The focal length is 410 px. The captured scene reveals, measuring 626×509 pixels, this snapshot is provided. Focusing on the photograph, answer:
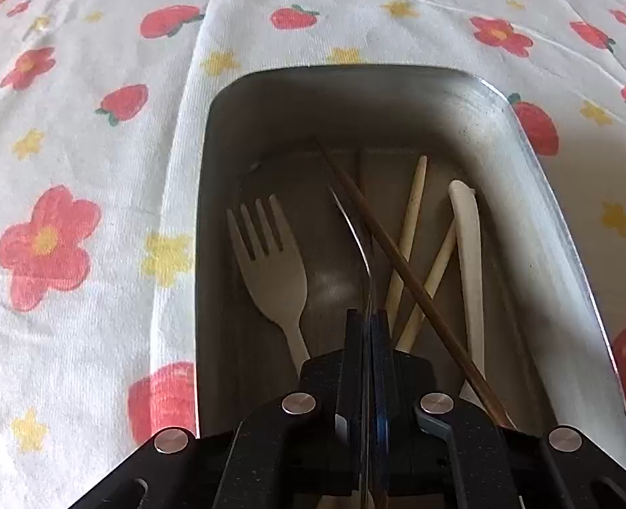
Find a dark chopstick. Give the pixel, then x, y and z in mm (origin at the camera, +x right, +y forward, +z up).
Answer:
[402, 264], at (35, 158, -4)

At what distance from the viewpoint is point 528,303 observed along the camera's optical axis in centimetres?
14.8

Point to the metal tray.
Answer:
(559,227)

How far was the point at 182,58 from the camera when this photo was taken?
0.241 m

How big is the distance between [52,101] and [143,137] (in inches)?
3.80

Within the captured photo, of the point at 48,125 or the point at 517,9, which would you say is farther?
the point at 517,9

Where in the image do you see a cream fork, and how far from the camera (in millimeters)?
[269, 264], 164 millimeters

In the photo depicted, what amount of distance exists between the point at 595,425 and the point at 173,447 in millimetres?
125

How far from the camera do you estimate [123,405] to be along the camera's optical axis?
14.4 cm

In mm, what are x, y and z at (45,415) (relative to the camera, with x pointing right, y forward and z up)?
(-117, 140, -70)

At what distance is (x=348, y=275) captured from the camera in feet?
0.552

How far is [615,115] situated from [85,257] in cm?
34.6

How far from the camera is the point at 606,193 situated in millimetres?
193

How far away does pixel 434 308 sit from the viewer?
149 millimetres

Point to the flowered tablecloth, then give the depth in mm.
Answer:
(55, 114), 219 mm

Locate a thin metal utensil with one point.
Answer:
(359, 240)

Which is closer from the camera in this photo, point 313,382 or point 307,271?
point 313,382

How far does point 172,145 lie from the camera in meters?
0.205

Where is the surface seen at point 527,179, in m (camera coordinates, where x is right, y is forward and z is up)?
(0.081, 0.139, 0.028)

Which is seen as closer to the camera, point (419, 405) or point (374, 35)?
point (419, 405)

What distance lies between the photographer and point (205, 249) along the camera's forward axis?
12.8cm

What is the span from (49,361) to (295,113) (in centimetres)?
15.7
